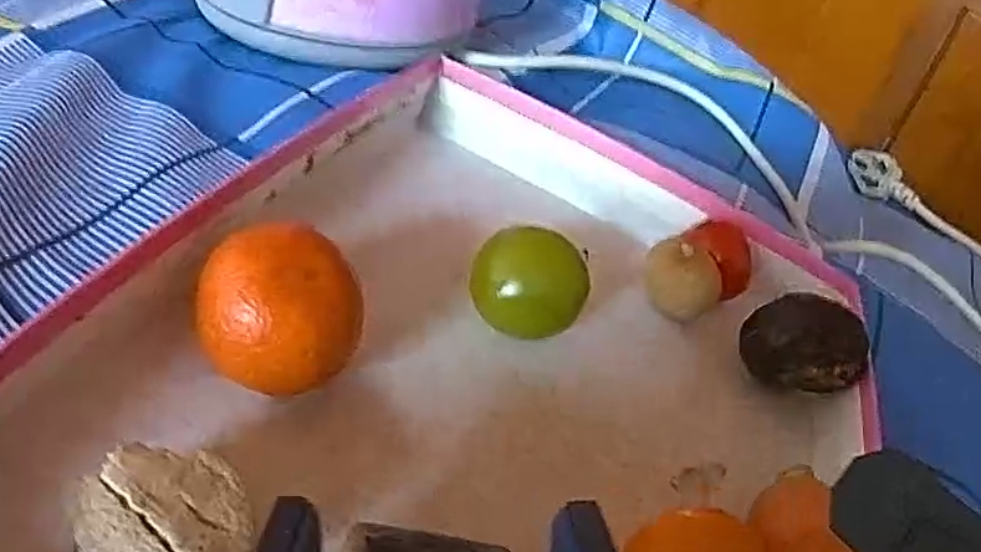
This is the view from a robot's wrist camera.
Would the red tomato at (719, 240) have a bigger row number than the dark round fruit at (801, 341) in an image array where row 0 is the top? No
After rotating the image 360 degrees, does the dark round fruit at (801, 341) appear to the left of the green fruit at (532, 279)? No
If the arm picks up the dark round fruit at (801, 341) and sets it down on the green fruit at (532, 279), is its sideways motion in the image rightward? No
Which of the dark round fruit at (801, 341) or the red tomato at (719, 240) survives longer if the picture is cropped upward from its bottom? The red tomato
